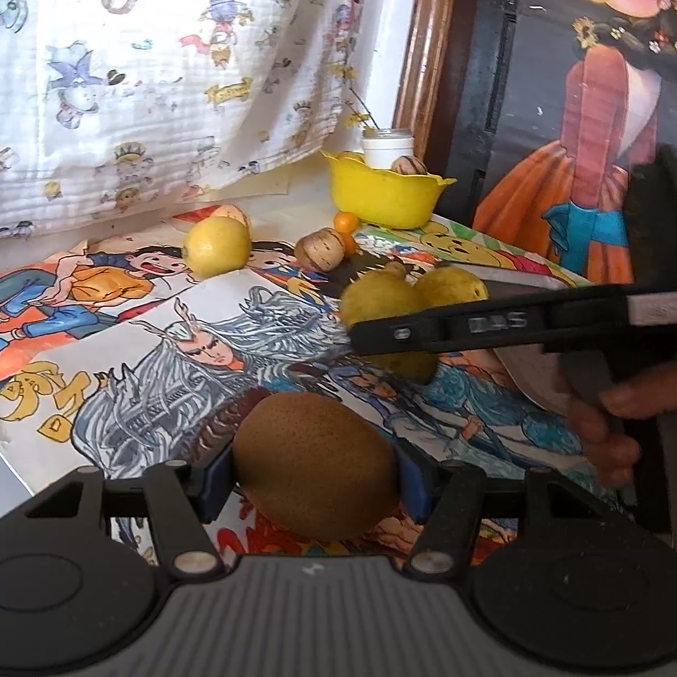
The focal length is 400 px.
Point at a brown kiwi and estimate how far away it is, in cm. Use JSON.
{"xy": [311, 464], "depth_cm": 11.9}
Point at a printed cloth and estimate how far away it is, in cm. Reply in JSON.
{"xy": [39, 101], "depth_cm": 20.7}
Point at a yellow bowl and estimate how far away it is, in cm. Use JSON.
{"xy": [387, 199], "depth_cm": 55.3}
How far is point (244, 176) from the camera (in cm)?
47.4
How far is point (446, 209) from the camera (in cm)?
91.2
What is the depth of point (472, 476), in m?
0.091
